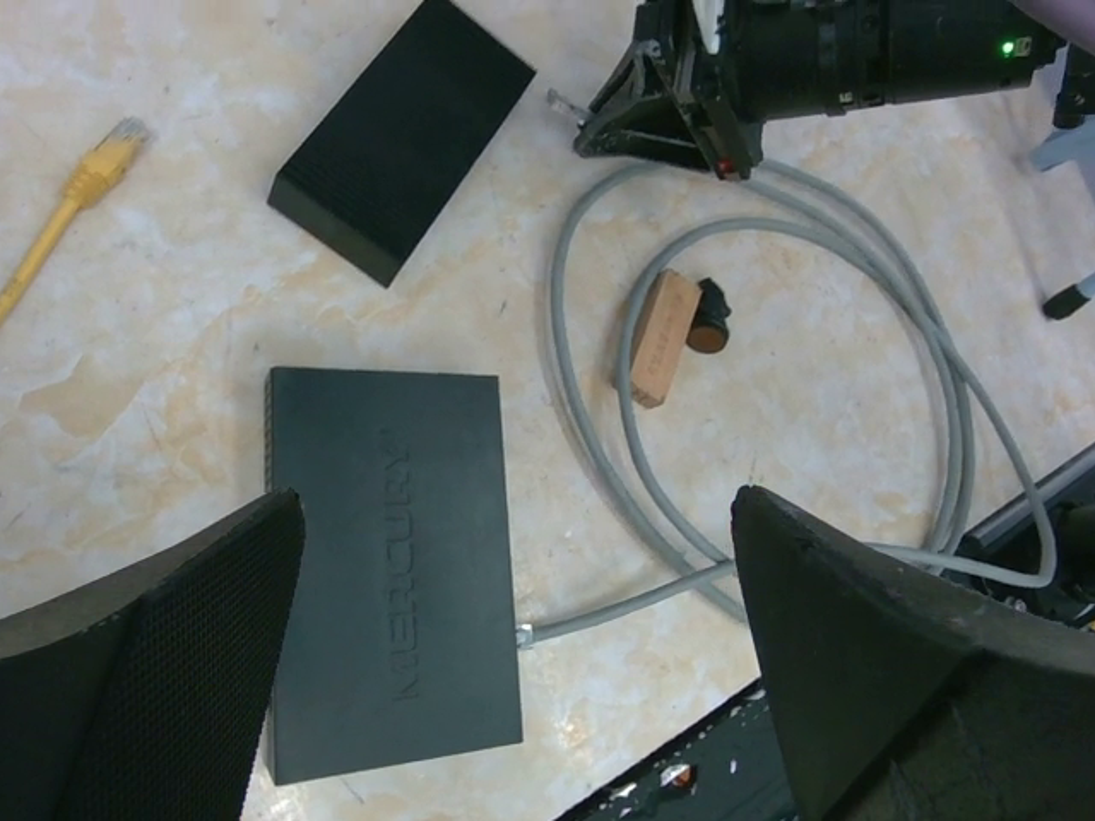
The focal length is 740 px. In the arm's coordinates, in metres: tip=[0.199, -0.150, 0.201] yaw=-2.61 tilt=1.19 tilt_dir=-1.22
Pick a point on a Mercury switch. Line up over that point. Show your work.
Mercury switch: at (390, 563)
Where the gripper would land: (353, 564)
Error right in the picture ≈ 0.014 m
Error up in the picture ≈ 0.001 m
Picture right, in the arm's axes = (cos(yaw), sin(yaw)) = (cos(-2.61), sin(-2.61)) = (-0.862, -0.507)
Picture up, in the arm's axes = (-sin(yaw), cos(yaw)) = (0.507, -0.862)
Move = error right × picture right + error up × picture up = 0.014 × (-0.862, -0.507) + 0.001 × (0.507, -0.862) = (-0.012, -0.008) m
New position = tip + move = (0.199, -0.150) + (-0.012, -0.008) = (0.187, -0.158) m
Length of the move = √((-0.012)² + (-0.008)²) = 0.014 m
Lined up before the move (within 0.02 m)? 0.014 < 0.02, so yes
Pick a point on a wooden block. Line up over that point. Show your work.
Wooden block: at (661, 337)
Where the gripper would land: (353, 564)
Error right in the picture ≈ 0.157 m
Error up in the picture ≈ 0.125 m
Picture right, in the arm's axes = (cos(yaw), sin(yaw)) = (cos(-2.61), sin(-2.61)) = (-0.862, -0.507)
Picture up, in the arm's axes = (-sin(yaw), cos(yaw)) = (0.507, -0.862)
Move = error right × picture right + error up × picture up = 0.157 × (-0.862, -0.507) + 0.125 × (0.507, -0.862) = (-0.072, -0.187) m
New position = tip + move = (0.199, -0.150) + (-0.072, -0.187) = (0.127, -0.337) m
Length of the move = √((-0.072)² + (-0.187)²) = 0.200 m
Lined up before the move (within 0.02 m)? 0.200 ≥ 0.02, so no
